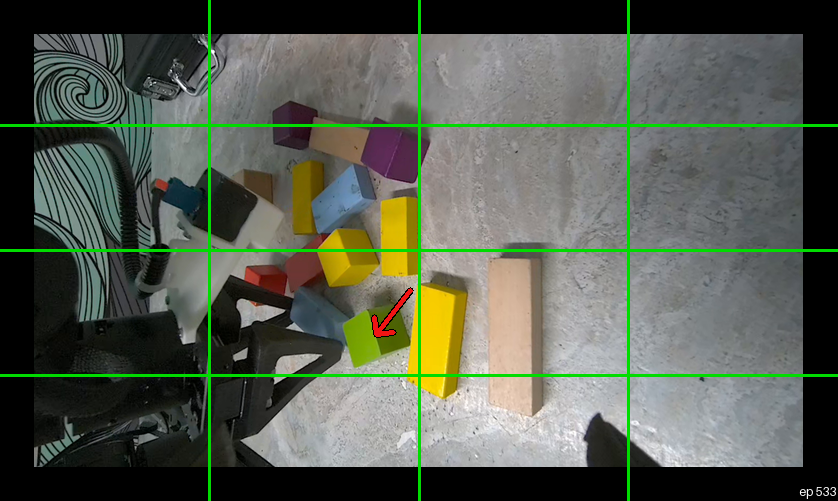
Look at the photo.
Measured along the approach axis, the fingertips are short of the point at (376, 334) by 12.2 centimeters.
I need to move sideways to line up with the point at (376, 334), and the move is 1.7 centimeters to the left.
